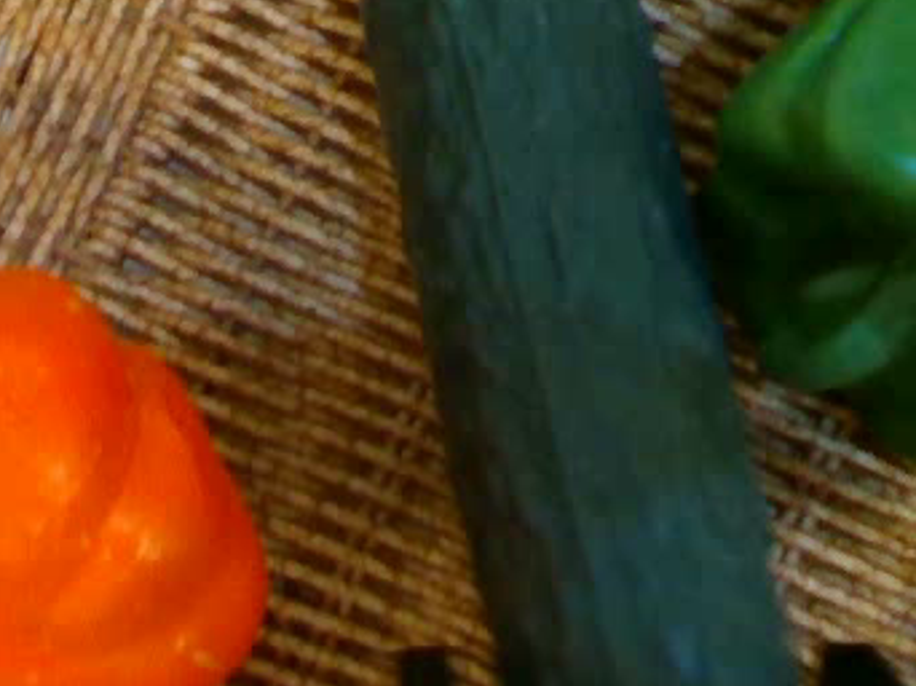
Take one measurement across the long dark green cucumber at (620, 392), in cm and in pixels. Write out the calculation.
True size ≈ 3.6 cm
Edge pixels: (447, 435), (728, 366)
Size in the image = √((728 − 447)² + (435 − 366)²) = 289 px
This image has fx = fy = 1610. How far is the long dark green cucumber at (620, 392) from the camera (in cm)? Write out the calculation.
Distance from the camera = focal length × true size ÷ size in the image = 1610 × 3.6 ÷ 289 = 20.1 cm
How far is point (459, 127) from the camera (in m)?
0.208
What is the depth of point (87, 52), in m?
0.252
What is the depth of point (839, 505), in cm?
24.6
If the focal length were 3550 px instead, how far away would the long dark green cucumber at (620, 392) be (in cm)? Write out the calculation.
Distance from the camera = focal length × true size ÷ size in the image = 3550 × 3.6 ÷ 289 = 44.2 cm
